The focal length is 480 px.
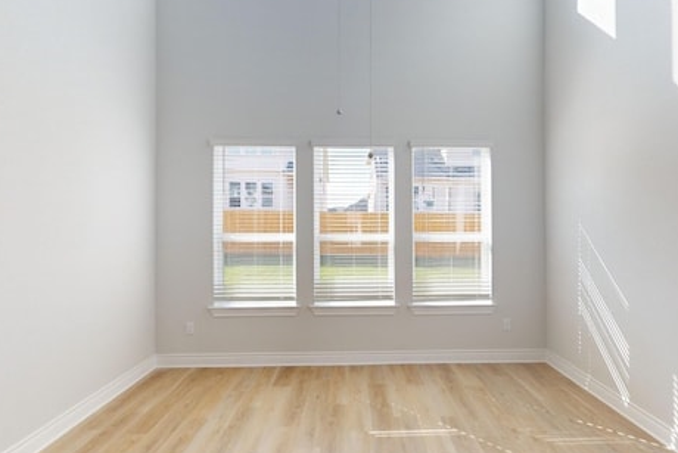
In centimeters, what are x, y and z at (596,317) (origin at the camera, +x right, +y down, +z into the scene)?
(205, 73, 367)

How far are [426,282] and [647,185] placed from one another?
7.32ft

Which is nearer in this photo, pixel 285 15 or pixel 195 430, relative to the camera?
pixel 195 430

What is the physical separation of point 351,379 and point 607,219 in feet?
8.20

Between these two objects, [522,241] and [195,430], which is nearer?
[195,430]

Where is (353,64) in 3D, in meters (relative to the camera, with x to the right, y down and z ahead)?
(0.15, -1.60, 4.68)

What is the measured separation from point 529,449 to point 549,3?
158 inches

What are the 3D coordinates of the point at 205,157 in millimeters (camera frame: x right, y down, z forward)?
(-1287, -676, 4723)

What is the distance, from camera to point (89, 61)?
11.8 ft

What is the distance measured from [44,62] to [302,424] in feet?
9.41

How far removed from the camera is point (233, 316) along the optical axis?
4.73m

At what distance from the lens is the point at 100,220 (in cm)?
378

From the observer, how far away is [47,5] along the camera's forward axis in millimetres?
3124

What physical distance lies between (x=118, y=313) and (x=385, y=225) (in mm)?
2496

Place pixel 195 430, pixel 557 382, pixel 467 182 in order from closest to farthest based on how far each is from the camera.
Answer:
pixel 195 430
pixel 557 382
pixel 467 182

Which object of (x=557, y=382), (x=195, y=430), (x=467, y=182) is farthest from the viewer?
(x=467, y=182)

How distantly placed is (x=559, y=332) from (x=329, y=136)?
289 centimetres

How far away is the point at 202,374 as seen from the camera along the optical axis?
14.8 ft

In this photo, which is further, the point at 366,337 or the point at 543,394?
the point at 366,337

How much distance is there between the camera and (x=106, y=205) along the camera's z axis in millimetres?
3864

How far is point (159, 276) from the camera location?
15.5 feet

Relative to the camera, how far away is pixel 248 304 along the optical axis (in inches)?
186

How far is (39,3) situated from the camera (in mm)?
3040
